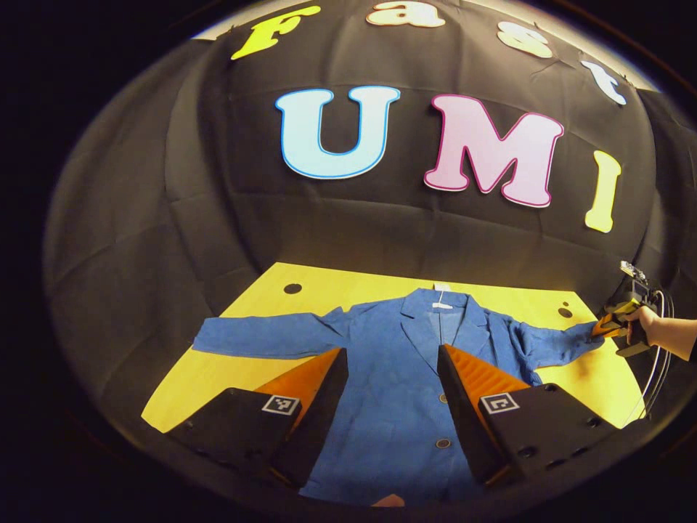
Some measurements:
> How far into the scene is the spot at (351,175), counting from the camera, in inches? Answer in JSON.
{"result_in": 21.9}
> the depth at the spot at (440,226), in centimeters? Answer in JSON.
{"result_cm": 55.9}
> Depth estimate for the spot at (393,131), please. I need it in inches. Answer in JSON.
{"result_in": 18.5}
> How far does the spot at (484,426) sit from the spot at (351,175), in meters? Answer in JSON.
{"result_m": 0.598}
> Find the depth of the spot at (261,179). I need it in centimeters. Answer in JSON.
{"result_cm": 64.7}
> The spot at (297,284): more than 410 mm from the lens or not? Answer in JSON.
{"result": true}
